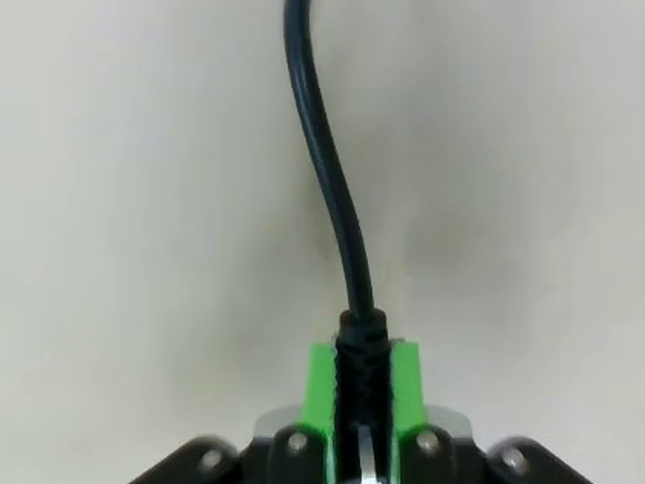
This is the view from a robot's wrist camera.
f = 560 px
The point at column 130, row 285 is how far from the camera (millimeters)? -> Somewhere near 203 mm.
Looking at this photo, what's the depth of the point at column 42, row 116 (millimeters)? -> 182 mm from the camera.
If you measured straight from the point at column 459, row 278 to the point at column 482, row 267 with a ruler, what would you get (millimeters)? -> ~9 mm
